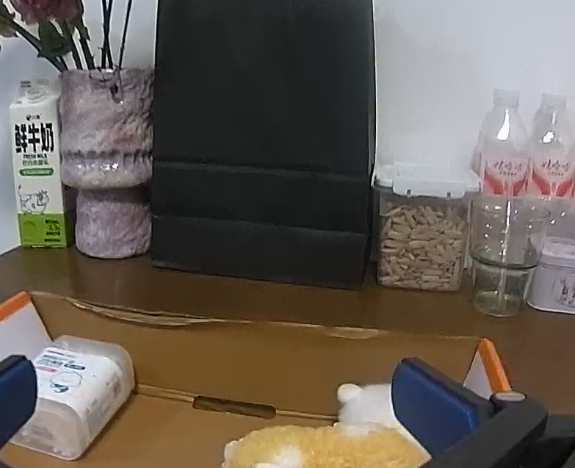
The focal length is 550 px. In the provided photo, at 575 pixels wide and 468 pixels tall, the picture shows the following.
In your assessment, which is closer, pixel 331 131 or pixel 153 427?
pixel 153 427

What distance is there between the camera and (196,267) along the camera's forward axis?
63.7 cm

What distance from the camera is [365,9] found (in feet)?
1.708

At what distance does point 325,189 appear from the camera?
582 mm

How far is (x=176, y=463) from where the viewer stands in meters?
0.308

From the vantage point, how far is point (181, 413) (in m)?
0.361

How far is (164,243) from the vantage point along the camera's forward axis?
0.642m

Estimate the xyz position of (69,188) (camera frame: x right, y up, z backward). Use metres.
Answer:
(-0.295, 0.062, -0.701)

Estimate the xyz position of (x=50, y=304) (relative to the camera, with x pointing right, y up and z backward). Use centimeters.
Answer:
(-17.5, -5.3, -37.7)

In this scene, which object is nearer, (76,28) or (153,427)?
(153,427)

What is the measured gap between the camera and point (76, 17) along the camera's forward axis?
0.552 meters

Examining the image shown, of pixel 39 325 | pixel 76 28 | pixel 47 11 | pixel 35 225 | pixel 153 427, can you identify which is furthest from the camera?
pixel 35 225

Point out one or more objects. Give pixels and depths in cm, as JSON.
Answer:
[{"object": "yellow plush toy", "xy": [310, 466], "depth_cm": 24.3}]

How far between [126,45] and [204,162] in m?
0.245

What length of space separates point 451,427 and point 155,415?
0.958ft

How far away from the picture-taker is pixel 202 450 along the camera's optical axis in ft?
1.058

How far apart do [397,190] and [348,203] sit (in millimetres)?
55

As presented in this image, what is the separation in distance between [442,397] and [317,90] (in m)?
0.487
